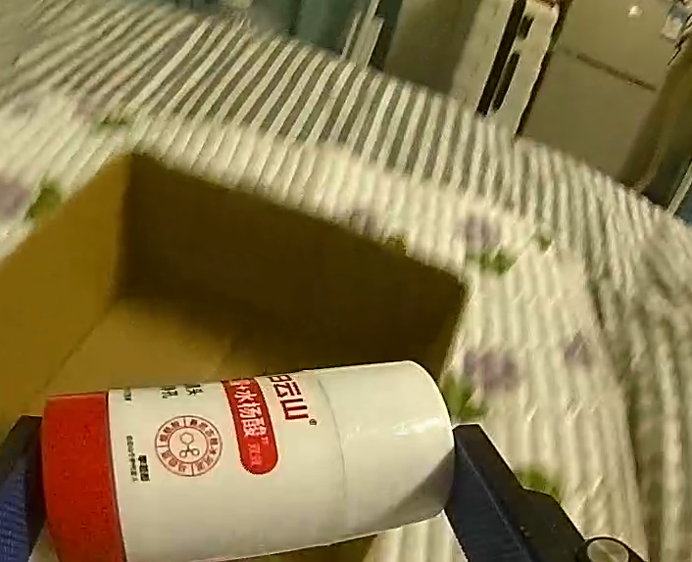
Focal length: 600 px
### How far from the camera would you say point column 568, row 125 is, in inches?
77.3in.

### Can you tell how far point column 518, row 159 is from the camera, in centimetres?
64.7cm.

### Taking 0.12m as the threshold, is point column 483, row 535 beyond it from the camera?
Nope.

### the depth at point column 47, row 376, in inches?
13.6in.

